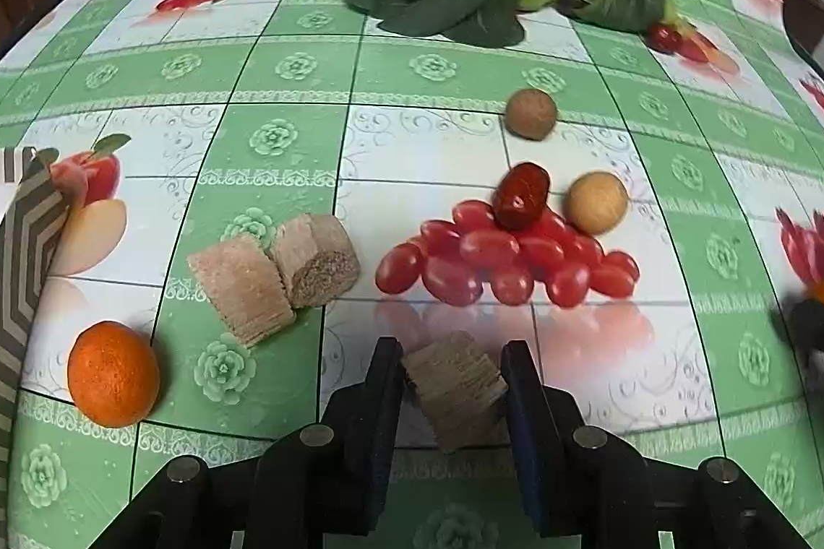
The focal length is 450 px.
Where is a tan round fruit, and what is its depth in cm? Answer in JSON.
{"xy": [598, 199], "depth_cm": 15.1}
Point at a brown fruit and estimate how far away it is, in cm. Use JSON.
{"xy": [529, 114], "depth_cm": 17.7}
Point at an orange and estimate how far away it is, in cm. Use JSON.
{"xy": [112, 371], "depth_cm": 9.0}
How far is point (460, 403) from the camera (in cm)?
10.1
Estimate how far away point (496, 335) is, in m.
0.138
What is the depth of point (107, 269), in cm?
12.7
